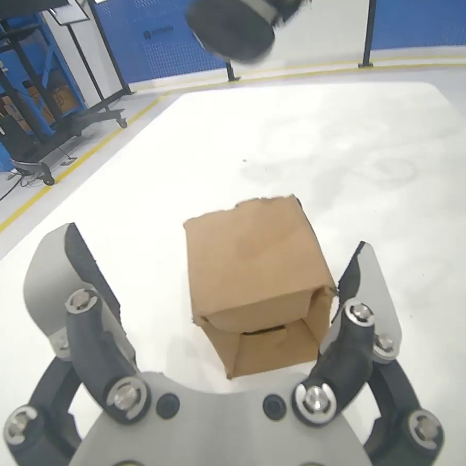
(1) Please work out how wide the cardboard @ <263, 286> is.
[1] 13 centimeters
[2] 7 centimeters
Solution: [2]
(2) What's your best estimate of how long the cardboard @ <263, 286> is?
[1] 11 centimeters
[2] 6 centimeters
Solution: [1]
